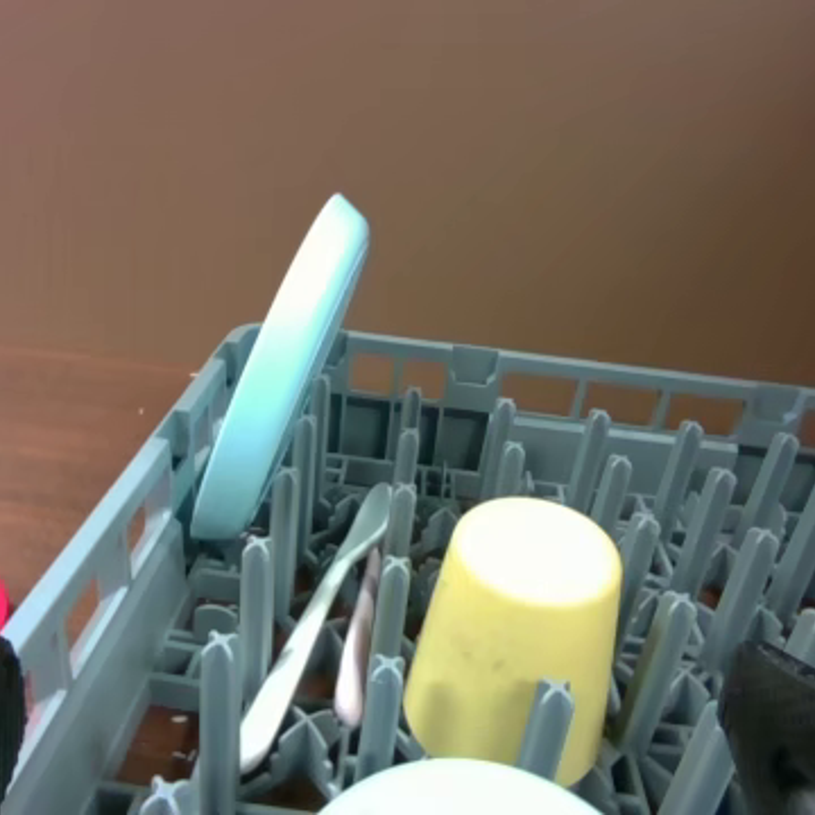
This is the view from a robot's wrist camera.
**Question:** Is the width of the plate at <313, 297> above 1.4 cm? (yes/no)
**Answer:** yes

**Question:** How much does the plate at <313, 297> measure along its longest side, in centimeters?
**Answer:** 15

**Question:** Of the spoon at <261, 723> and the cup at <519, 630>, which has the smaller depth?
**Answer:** cup

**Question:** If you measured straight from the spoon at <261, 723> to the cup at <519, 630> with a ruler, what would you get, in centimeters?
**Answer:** 11

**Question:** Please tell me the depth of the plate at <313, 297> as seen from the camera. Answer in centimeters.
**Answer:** 29

